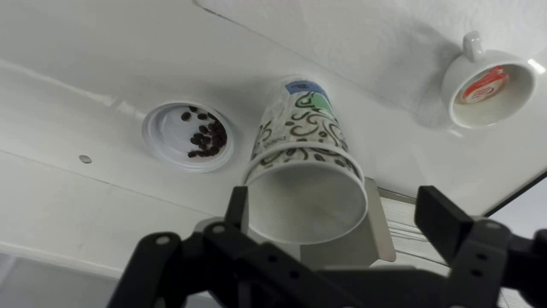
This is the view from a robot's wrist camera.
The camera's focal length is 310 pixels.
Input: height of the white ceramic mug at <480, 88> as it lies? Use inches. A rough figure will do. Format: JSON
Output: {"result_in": 2}
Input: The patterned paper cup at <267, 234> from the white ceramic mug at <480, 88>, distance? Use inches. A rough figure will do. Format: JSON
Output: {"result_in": 8}
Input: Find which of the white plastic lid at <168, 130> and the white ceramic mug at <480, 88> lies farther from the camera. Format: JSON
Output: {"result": "white plastic lid"}
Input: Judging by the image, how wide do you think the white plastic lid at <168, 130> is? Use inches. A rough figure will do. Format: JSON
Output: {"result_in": 4}
